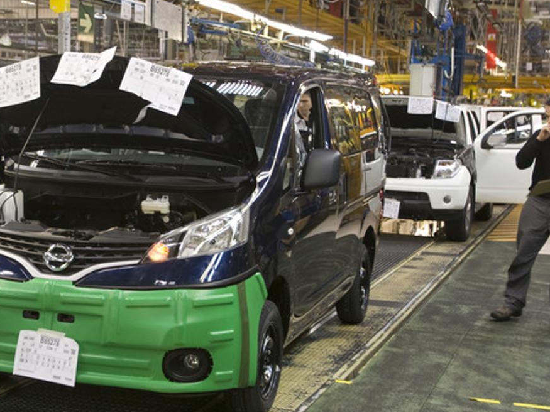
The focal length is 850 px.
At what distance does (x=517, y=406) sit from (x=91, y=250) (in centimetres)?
251

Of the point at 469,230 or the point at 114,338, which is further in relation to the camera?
the point at 469,230

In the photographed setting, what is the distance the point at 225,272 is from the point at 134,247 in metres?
0.44

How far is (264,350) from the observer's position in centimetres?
422

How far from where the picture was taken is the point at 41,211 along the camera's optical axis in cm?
465

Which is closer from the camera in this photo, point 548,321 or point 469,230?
point 548,321

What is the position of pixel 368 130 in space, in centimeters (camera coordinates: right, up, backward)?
(71, 57, -646)

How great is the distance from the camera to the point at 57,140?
15.2ft

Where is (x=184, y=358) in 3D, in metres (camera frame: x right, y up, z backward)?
(-0.40, -0.67, -3.76)

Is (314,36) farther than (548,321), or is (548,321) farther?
(314,36)

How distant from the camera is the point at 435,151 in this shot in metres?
11.2

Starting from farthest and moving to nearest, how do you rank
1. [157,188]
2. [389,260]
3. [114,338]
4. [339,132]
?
[389,260]
[339,132]
[157,188]
[114,338]

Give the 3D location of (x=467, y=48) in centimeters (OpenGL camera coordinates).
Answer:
(639, 524, -2843)

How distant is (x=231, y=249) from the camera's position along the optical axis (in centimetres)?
386

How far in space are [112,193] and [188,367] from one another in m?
1.15

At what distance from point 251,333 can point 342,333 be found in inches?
94.3

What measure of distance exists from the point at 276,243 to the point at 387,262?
514cm

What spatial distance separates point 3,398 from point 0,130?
4.71 feet

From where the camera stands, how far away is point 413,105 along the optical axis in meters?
10.7

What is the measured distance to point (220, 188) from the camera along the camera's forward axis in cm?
425

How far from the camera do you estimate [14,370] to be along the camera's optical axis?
3.78 meters

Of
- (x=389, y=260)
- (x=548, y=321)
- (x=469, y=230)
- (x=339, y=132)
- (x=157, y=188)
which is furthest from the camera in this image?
(x=469, y=230)

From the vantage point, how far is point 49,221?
4639mm
